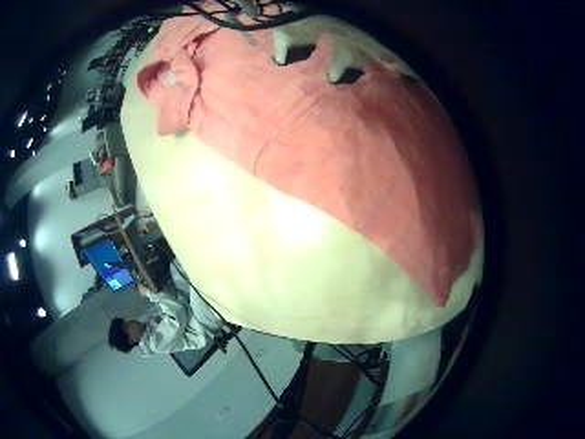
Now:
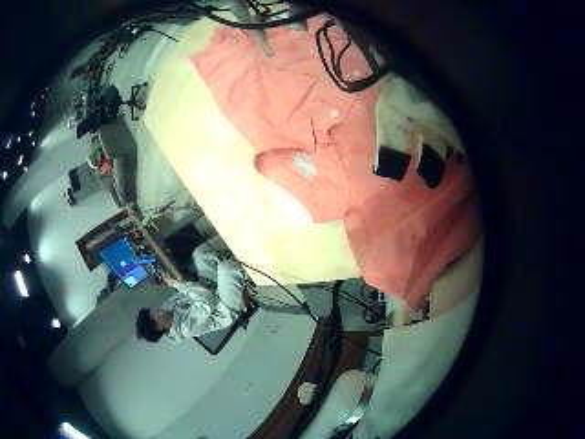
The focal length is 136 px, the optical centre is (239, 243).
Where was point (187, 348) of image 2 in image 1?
[162, 363]
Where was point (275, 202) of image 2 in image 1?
[211, 205]
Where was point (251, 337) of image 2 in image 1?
[230, 361]
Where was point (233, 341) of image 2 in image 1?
[210, 362]
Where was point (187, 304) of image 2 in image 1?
[160, 318]
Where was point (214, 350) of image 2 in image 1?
[190, 369]
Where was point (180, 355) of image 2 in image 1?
[155, 368]
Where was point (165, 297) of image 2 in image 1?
[146, 306]
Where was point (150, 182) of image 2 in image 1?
[148, 186]
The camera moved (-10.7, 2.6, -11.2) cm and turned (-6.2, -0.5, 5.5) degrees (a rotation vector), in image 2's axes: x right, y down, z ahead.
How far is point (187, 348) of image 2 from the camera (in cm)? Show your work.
Match in image 1: (162, 363)
Lens distortion: too large to triangulate
Estimated depth ≈ 169.4 cm
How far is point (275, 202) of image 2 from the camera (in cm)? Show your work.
Match in image 1: (211, 205)
Lens distortion: small
Without the rotation = (211, 205) rotated by (6.2, 0.5, -5.5) degrees = (207, 192)
Parallax in x = 207 - 275 = -68 px
Pixels from centre = 207 - 239 = -32 px
Depth = (focal length · move right - pixels from centre · move ahead) / parallax = (136 · (-10.7) - (-32) · (-11.2)) / (-68) = (-1455.2 - 358.4) / (-68) = -1813.6 / (-68) = 26.7 cm
